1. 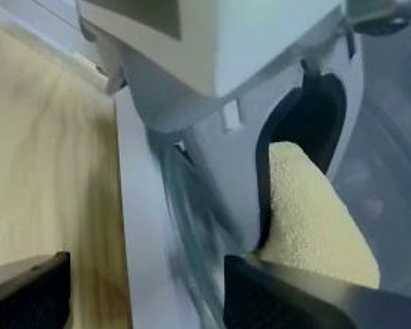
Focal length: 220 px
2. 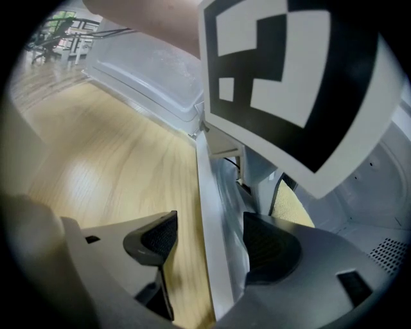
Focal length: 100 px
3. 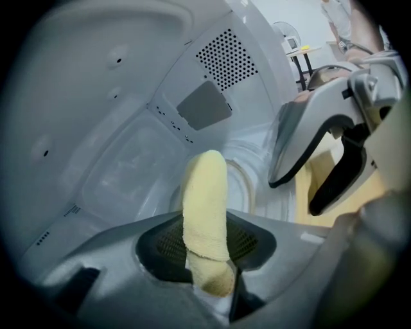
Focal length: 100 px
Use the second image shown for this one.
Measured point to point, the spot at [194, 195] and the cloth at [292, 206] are 14 cm apart.
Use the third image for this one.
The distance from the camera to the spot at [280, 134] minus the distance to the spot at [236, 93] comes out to -5 cm.
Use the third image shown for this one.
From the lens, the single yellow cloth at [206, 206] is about 8 cm away.
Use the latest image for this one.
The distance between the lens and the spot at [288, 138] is 6 cm.
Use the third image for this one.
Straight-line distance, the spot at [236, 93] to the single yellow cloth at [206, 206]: 15 cm.
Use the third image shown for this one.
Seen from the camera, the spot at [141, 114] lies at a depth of 21 cm.
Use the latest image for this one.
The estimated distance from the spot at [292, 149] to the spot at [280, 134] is 2 cm.
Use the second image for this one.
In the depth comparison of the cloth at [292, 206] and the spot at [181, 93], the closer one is the cloth at [292, 206].
